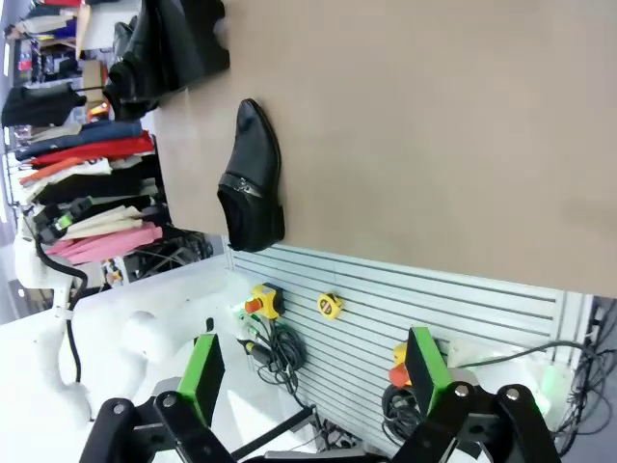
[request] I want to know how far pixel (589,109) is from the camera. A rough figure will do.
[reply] Estimated at 9 inches.
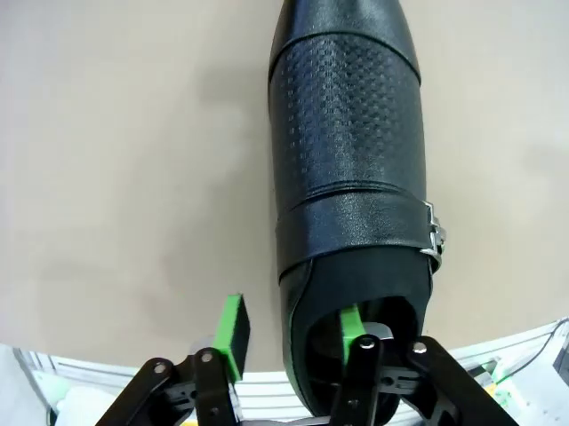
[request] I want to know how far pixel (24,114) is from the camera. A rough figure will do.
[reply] Estimated at 6 inches.
